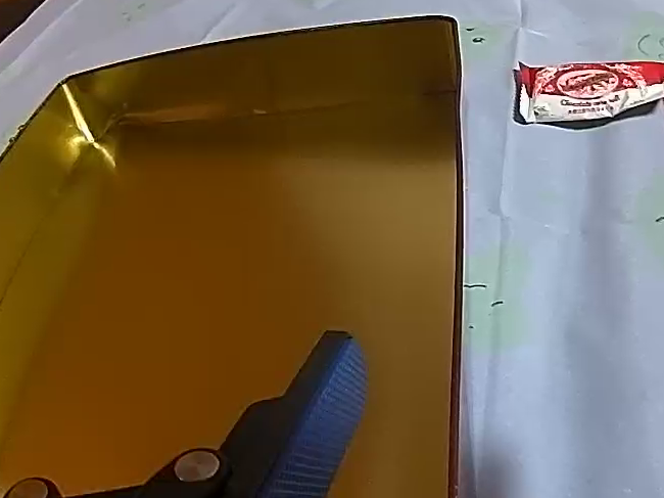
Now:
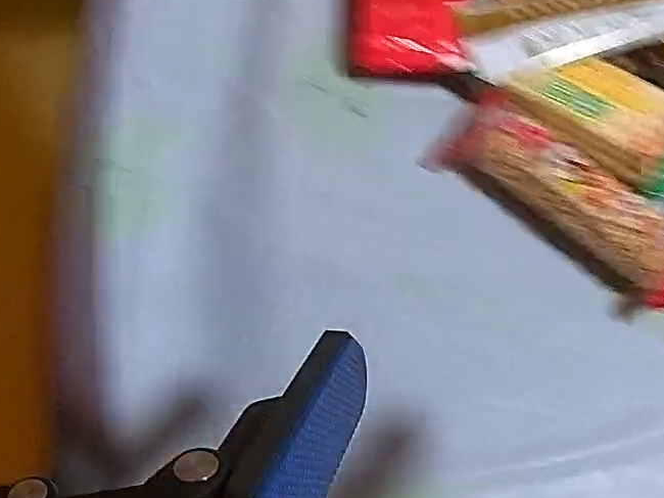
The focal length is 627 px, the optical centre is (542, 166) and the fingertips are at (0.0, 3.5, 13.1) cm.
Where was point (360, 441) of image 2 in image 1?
out of view
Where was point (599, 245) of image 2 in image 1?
out of view
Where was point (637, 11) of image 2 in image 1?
out of view
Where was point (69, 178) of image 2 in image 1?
[461, 303]
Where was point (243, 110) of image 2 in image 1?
[598, 239]
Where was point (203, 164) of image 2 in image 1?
[570, 288]
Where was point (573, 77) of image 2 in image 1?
out of view
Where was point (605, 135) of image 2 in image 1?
out of view
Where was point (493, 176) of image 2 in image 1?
out of view
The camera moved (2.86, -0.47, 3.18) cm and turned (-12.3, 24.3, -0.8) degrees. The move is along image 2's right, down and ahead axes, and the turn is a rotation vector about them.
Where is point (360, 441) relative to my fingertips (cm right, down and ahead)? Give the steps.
Match in image 1: out of view, so can't triangulate
Depth by eye: about 17.3 cm
Right of the camera: about -5.6 cm
Down from the camera: about 8.4 cm
Offset = (right, down, depth) - fingertips = (-5.6, 8.4, 17.3) - (0.0, 3.5, 13.1) = (-5.6, 4.9, 4.2) cm
If I closed now, would that point be between the fingertips? no
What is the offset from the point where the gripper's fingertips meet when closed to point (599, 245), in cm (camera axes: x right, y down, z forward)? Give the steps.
Match in image 1: out of view, so can't triangulate
Depth by eye: about 23.4 cm
Right of the camera = (x - centre x) * depth / focal length = (599 - 542) * 23.4 / 627 = 2.1 cm
Down from the camera = (y - centre y) * depth / focal length = (245 - 166) * 23.4 / 627 = 2.9 cm
Offset = (right, down, depth) - fingertips = (2.1, 2.9, 23.4) - (0.0, 3.5, 13.1) = (2.1, -0.6, 10.3) cm
If I closed now, would that point be between the fingertips? no
